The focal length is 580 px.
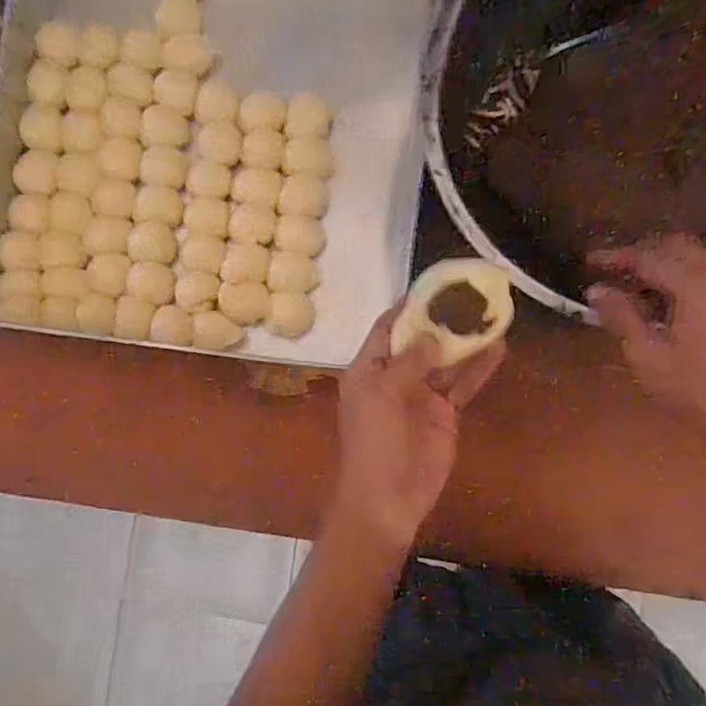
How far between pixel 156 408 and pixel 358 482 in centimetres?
29.1

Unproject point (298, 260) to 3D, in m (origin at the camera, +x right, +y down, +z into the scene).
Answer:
(-0.054, -0.089, 0.579)

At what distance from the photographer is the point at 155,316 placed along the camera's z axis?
568mm

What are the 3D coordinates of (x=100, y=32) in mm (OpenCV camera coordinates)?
(-254, -320, 597)

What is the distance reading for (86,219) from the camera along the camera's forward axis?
57.1 cm

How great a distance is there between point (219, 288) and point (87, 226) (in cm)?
14.6

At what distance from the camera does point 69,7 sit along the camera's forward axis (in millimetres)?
593

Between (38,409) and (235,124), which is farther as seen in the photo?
(235,124)

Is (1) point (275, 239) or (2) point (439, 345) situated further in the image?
(1) point (275, 239)

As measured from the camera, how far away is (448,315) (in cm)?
32.3

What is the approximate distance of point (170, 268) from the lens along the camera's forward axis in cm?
58.0

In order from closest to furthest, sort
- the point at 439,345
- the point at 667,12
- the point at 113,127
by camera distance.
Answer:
the point at 439,345 < the point at 667,12 < the point at 113,127

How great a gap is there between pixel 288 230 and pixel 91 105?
239 mm

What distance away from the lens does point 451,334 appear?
0.325 m

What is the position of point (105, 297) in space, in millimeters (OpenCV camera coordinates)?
(-244, -54, 563)

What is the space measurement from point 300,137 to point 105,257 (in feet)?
0.743

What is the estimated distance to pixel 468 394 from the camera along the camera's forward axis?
0.355 m

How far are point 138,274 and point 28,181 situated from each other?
13.5 cm

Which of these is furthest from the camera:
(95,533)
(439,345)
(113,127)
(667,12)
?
(113,127)

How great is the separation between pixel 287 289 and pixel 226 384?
11.2cm

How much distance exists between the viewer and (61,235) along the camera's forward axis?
561 mm

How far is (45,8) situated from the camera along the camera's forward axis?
1.927ft

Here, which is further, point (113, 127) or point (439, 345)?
point (113, 127)
